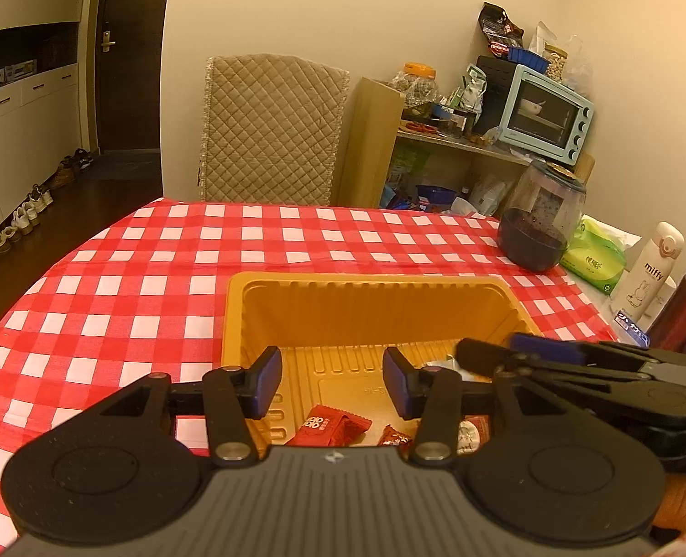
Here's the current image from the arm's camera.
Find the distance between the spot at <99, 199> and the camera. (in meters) 1.80 m
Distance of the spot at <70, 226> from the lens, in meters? 1.52 m
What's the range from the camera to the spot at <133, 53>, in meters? 1.87 m
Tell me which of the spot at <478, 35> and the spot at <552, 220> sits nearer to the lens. The spot at <552, 220>
